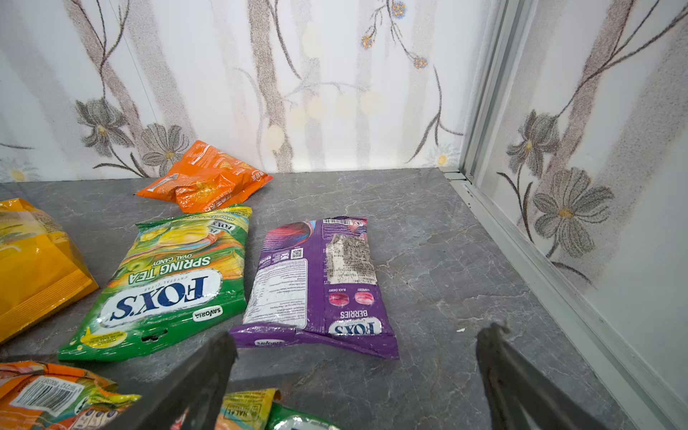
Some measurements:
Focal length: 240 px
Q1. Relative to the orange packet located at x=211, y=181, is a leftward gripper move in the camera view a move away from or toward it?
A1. Toward

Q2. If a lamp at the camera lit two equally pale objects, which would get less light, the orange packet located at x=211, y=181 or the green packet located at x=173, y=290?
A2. The orange packet

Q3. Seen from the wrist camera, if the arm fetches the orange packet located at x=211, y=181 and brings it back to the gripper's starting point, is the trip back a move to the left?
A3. No

